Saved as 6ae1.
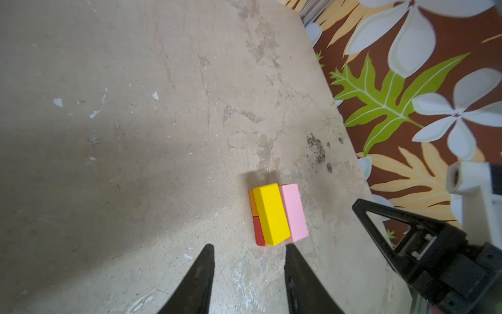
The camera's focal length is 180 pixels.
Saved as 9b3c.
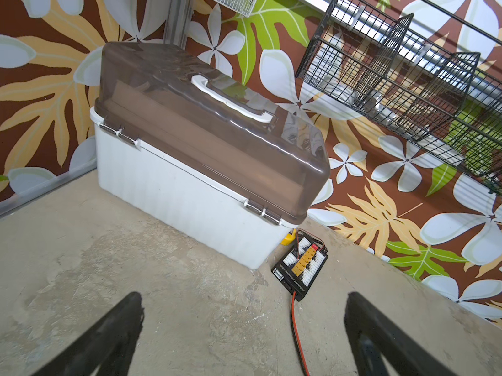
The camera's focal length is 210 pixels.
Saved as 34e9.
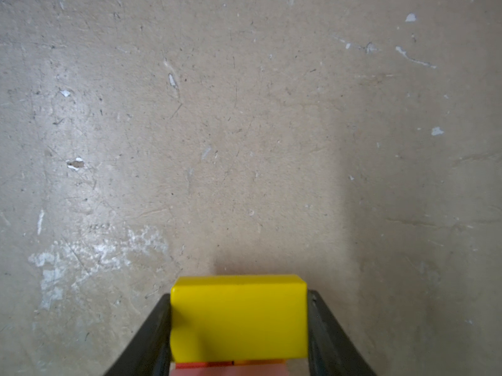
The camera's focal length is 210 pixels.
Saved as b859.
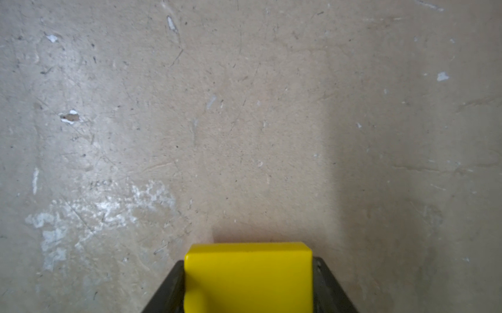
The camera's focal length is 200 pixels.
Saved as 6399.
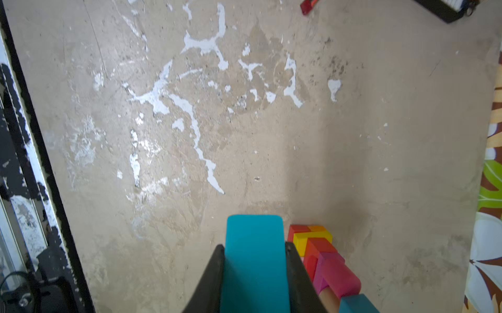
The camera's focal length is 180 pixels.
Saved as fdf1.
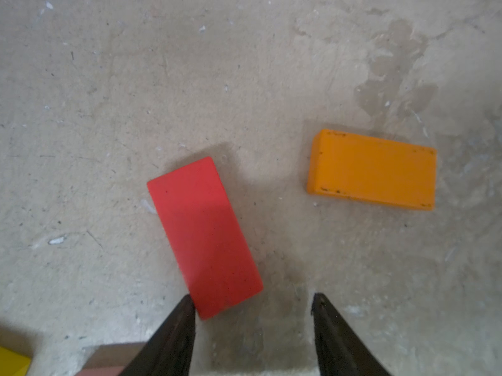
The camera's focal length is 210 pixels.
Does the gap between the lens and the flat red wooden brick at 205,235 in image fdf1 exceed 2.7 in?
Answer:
yes
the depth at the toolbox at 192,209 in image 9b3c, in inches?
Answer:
12.6
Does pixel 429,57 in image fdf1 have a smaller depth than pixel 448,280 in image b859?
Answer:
yes
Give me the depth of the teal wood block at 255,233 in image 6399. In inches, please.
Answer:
3.4
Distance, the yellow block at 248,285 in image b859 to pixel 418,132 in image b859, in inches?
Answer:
5.5
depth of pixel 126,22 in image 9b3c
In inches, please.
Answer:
14.3
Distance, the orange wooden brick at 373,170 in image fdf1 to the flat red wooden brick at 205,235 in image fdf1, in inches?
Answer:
3.2
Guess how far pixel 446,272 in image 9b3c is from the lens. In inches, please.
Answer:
23.4
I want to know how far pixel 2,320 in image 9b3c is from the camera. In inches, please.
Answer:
8.0
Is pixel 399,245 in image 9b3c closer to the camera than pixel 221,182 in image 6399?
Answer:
no
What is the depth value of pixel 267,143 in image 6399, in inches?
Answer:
10.1
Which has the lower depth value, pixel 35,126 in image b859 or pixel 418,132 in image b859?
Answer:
pixel 35,126 in image b859
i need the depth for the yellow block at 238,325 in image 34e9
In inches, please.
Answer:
3.4
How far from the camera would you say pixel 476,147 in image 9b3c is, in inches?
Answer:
17.1
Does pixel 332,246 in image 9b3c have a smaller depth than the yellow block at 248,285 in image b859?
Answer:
no
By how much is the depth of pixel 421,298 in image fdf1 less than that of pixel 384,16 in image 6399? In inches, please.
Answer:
5.8
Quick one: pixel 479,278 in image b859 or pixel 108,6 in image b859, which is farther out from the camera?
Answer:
pixel 479,278 in image b859
